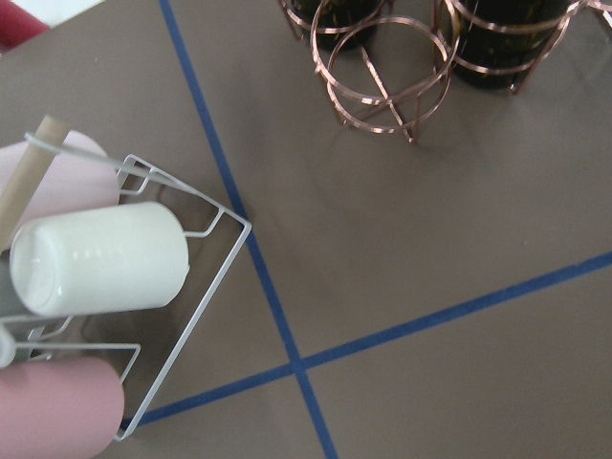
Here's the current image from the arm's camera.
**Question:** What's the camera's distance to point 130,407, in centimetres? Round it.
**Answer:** 40 centimetres

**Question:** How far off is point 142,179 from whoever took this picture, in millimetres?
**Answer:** 414 millimetres

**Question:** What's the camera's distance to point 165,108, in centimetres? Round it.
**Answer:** 42 centimetres

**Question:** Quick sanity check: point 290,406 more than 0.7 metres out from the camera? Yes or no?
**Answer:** no

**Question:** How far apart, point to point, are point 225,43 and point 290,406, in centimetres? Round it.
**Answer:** 33 centimetres

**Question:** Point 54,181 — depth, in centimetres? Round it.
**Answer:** 29 centimetres

